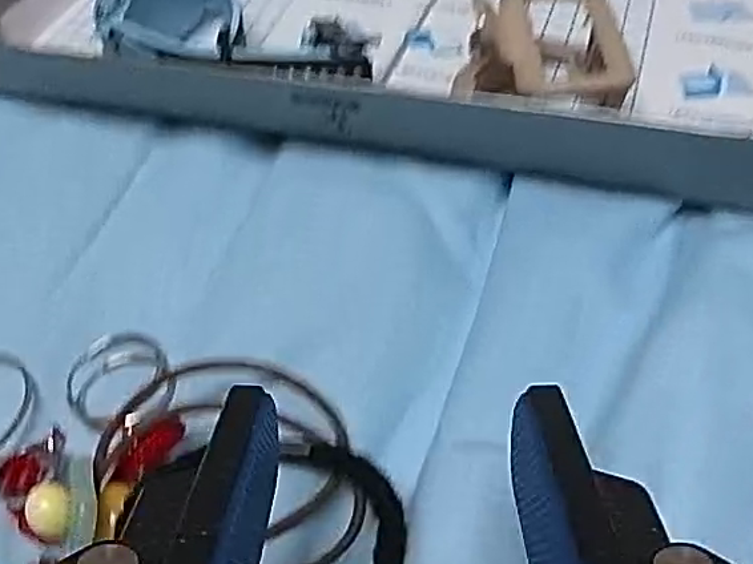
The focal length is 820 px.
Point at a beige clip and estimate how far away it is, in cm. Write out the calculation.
Location: (508, 63)
Endpoints: (472, 37), (627, 47)
Span in the image = √((627 - 472)² + (47 - 37)²) = 155 px
True span ≈ 4.8 cm
Distance = focal length · true span / span in the image = 820 · 4.8 / 155 = 25.4 cm
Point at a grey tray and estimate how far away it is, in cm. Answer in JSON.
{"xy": [729, 170], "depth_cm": 21.1}
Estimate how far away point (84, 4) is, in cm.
36.6
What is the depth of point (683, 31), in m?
0.288
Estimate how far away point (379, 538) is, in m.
0.146
